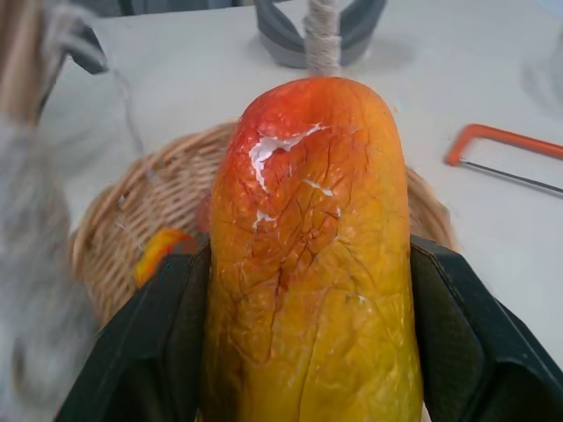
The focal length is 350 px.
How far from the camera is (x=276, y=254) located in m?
0.071

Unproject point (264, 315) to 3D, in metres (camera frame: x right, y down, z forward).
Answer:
(-0.002, 0.020, 0.067)

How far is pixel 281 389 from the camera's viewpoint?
6.2 cm

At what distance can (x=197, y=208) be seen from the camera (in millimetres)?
233

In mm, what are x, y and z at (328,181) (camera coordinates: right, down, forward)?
(11, -6, 75)

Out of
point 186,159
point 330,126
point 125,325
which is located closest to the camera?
point 125,325

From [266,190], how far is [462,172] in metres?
0.317

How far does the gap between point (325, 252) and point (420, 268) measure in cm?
2.3

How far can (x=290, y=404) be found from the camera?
0.061 metres

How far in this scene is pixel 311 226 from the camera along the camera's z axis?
72 mm

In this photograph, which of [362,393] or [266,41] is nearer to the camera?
[362,393]

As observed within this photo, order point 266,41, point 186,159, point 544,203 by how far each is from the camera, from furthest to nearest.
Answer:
1. point 266,41
2. point 544,203
3. point 186,159

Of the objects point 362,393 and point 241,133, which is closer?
point 362,393

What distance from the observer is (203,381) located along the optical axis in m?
0.072

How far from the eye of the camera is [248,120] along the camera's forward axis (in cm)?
8.6

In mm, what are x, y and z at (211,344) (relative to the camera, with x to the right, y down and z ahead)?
(-14, 28, 73)

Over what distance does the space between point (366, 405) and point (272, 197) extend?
44 mm

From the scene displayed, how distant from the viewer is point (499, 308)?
6.2cm

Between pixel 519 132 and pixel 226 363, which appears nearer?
pixel 226 363

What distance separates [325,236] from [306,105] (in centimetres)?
3.4

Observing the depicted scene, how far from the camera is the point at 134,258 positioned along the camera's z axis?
0.203 meters

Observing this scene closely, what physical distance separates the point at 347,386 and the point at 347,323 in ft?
0.035

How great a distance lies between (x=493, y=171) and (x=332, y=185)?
0.320 metres
